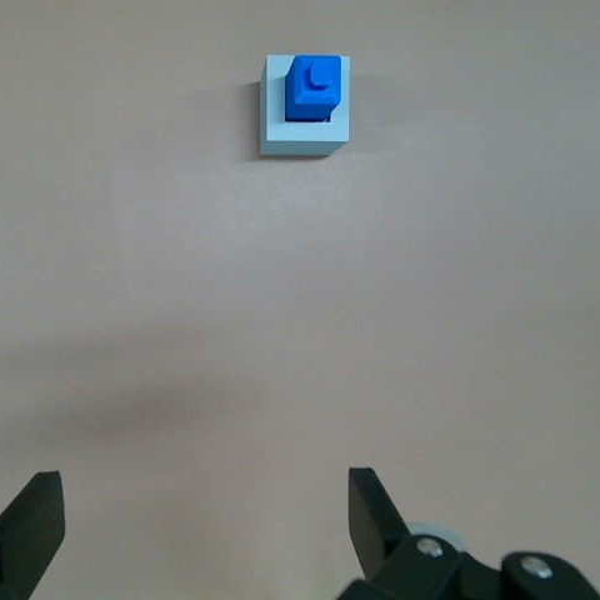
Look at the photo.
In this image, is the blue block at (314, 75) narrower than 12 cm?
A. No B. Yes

B

